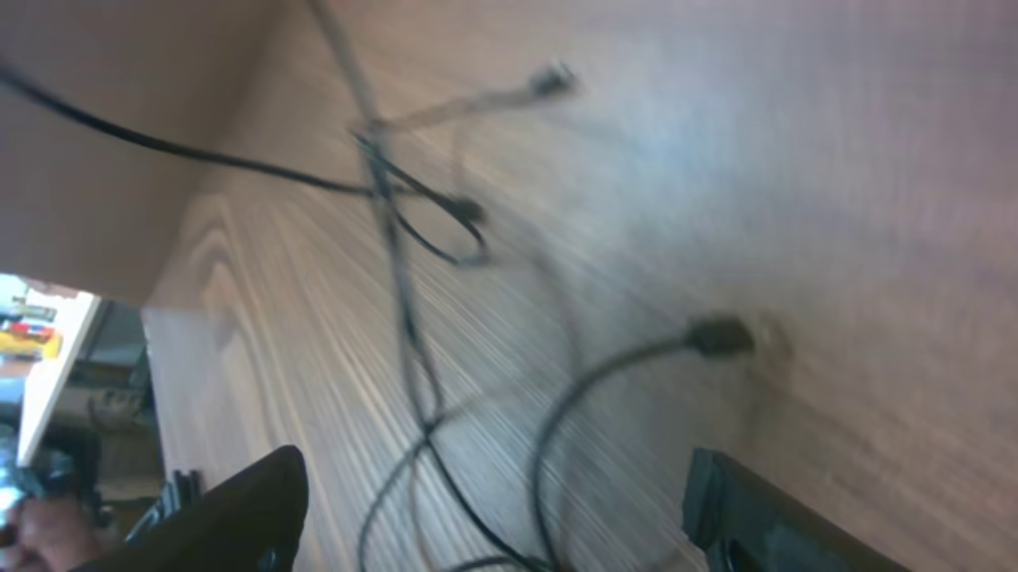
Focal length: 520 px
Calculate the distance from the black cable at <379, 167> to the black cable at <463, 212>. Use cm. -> 11.3
